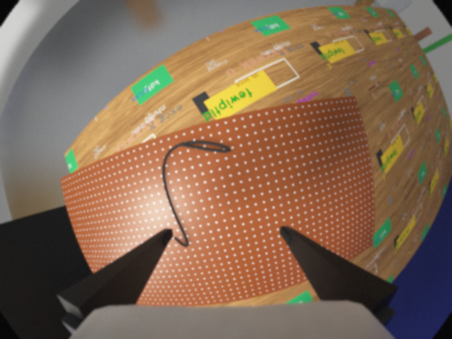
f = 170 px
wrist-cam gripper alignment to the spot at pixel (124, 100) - 15.2 cm left; 15.4 cm up.
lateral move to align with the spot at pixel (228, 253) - 0.3 cm right.
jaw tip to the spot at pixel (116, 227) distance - 19.0 cm.
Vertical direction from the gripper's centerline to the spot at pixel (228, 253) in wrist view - Down.
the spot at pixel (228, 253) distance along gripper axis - 7.4 cm.
